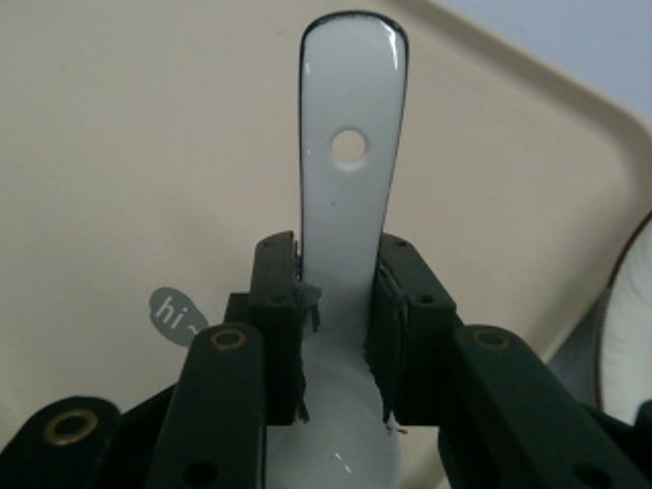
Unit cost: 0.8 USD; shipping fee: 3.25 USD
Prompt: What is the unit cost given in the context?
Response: The unit cost is 0.8 USD.

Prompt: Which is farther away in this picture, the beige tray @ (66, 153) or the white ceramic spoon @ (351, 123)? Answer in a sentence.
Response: The beige tray lies farther out.

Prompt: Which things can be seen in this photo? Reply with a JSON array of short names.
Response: ["white spoon with dark rim", "dark gripper", "beige tray", "grey speech-bubble mark reading hi", "white object with brown rim"]

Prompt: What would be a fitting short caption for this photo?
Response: Gripper holding a white spoon

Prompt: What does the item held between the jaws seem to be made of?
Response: It seems to be made of a glossy, hard material such as enamel-coated metal or ceramic.

